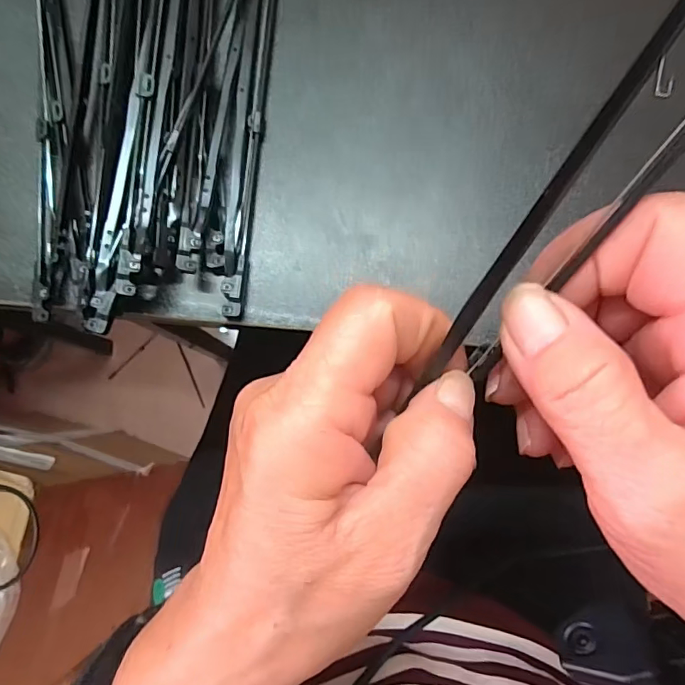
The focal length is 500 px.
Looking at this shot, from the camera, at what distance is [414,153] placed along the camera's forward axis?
0.762ft

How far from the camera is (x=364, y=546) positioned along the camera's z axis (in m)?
0.12

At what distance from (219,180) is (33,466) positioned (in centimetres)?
52.6

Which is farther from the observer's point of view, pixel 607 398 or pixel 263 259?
pixel 263 259

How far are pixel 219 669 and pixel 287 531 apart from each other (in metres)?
0.05

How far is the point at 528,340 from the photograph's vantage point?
0.429 ft

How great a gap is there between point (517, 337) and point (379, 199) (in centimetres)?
11.8

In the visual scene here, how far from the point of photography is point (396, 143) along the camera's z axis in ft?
0.77

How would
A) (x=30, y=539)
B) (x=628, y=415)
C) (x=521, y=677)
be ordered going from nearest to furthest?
(x=628, y=415), (x=521, y=677), (x=30, y=539)

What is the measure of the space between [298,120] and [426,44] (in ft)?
0.21

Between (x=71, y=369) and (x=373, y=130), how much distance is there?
988 millimetres

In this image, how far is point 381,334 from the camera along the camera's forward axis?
5.13 inches

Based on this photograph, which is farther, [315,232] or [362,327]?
[315,232]

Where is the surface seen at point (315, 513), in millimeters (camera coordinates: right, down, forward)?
(-7, 43, 118)

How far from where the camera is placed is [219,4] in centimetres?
24.2

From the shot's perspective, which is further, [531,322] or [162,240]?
[162,240]

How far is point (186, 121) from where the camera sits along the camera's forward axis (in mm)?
226

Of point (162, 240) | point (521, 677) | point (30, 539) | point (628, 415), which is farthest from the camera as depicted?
point (30, 539)

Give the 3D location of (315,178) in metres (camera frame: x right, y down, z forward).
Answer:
(-0.012, -0.070, 0.232)

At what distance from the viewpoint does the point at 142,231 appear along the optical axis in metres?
0.21

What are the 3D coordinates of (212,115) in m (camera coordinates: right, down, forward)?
(-0.057, -0.096, 0.230)

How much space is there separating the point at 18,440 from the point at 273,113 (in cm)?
68.3

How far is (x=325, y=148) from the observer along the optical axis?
0.23 meters
